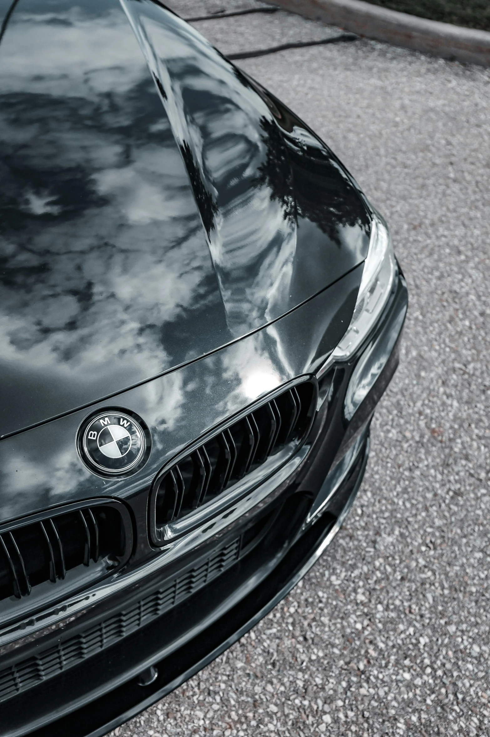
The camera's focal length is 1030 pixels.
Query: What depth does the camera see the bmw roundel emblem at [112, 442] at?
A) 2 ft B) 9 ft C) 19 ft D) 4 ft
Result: D)
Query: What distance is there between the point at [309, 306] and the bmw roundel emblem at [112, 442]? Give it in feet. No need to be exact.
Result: 1 ft
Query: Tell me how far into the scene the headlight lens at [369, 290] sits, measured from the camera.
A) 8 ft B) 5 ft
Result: B)
